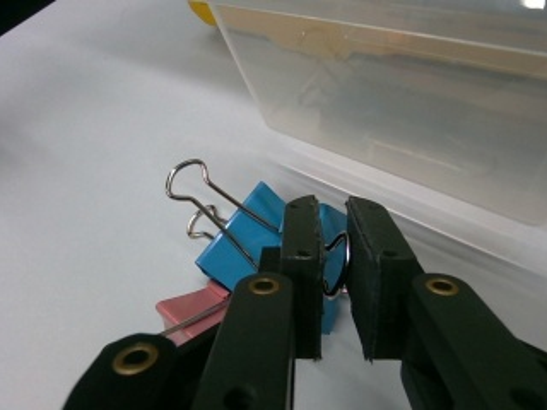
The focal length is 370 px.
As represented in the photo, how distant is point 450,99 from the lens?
0.09m

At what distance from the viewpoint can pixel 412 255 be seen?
7.3cm

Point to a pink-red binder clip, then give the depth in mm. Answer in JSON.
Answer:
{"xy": [192, 308], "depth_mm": 132}

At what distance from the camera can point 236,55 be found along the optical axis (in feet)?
0.43

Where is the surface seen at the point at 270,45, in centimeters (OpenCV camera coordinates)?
(-0.1, -4.8, 11.2)

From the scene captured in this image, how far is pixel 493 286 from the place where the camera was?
119mm

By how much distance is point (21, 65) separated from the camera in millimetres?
349

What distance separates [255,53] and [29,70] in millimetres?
304

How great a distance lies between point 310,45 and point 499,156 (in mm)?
58

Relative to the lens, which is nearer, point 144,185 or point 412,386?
point 412,386

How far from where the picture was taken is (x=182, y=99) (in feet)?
0.79

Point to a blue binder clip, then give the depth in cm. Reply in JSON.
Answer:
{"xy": [245, 231], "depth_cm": 14.4}

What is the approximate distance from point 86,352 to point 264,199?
0.10 m

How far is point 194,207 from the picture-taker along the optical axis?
183 millimetres

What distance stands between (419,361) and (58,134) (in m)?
0.27

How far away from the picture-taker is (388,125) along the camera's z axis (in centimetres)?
10.7

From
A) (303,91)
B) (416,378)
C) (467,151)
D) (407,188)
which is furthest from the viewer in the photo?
(407,188)

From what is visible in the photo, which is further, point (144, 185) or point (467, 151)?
point (144, 185)

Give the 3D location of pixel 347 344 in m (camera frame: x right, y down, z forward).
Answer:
(0.026, 0.047, 0.125)
